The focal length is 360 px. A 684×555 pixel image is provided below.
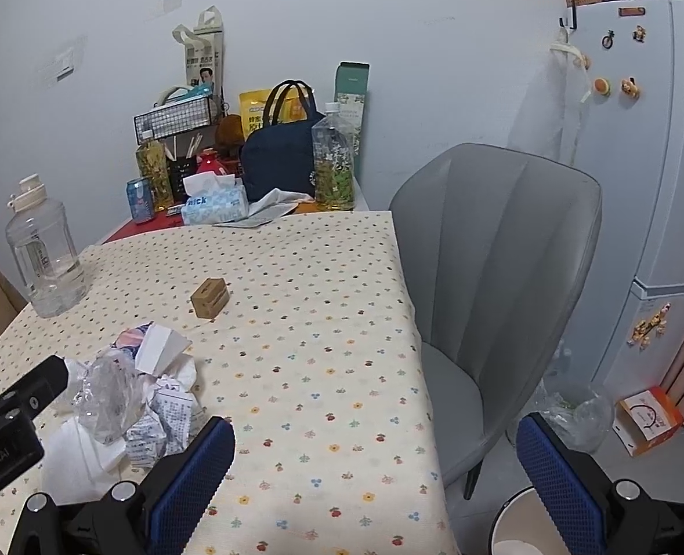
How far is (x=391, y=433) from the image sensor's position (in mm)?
263

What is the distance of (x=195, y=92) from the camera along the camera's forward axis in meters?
0.890

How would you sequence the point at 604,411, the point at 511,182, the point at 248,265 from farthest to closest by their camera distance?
the point at 604,411 > the point at 511,182 > the point at 248,265

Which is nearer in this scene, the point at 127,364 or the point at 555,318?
the point at 127,364

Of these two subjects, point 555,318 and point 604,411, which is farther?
point 604,411

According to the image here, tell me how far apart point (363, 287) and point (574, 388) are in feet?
2.876

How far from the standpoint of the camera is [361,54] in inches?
37.76

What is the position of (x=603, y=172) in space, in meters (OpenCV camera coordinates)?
(0.787, -0.352, 0.848)

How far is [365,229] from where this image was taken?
0.654m

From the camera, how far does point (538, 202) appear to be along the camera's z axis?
0.560 metres

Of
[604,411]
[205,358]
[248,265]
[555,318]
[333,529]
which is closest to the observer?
[333,529]

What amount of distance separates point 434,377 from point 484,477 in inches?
19.27

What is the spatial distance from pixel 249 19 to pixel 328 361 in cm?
109.0

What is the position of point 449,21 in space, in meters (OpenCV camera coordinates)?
(0.319, -0.844, 0.894)

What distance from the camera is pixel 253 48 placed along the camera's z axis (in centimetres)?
93.0

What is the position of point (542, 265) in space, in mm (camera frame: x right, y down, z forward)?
(328, -26, 523)

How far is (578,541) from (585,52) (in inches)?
51.48

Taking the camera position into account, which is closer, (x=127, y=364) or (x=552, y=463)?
(x=552, y=463)

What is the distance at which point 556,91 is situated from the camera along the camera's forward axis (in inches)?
37.19

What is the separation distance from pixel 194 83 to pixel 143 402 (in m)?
0.995

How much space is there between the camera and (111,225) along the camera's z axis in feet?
3.787

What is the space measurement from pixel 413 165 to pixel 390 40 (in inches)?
17.21

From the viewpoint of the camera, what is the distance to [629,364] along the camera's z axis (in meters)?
0.861
